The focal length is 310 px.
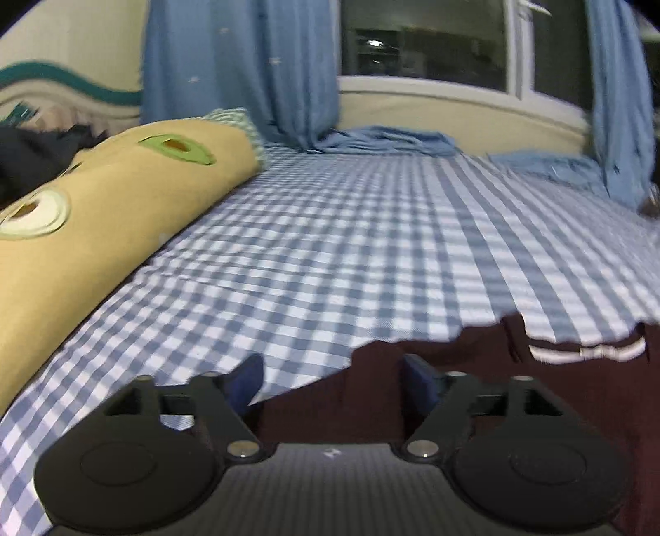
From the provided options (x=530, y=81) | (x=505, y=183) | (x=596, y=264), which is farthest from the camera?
(x=530, y=81)

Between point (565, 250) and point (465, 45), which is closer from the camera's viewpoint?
point (565, 250)

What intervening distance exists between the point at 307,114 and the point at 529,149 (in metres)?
0.924

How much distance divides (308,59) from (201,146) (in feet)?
2.112

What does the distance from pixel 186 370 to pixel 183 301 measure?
0.097 m

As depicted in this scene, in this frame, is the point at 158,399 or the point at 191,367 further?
the point at 191,367

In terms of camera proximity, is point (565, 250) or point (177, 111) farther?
point (177, 111)

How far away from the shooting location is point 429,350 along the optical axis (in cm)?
18.6

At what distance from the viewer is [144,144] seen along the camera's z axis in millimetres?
389

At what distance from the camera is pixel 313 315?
0.260m

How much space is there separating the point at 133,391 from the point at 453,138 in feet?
4.179

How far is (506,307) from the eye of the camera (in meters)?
0.260

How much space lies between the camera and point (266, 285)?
0.985 ft

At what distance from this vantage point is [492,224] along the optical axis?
0.441 metres

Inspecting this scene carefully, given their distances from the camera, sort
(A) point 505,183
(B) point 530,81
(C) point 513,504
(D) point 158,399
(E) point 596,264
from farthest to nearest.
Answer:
(B) point 530,81, (A) point 505,183, (E) point 596,264, (D) point 158,399, (C) point 513,504

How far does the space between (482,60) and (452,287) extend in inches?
51.34

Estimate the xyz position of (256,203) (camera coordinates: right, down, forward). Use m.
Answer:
(-0.139, -0.145, 0.525)

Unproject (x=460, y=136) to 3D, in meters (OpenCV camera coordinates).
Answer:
(0.520, -0.610, 1.075)

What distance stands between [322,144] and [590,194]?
3.225 ft

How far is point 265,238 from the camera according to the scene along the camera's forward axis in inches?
15.77

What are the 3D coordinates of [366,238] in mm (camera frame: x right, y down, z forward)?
(41, -59, 388)

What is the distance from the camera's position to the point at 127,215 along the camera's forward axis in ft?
1.017

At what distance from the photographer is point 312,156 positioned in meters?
0.962
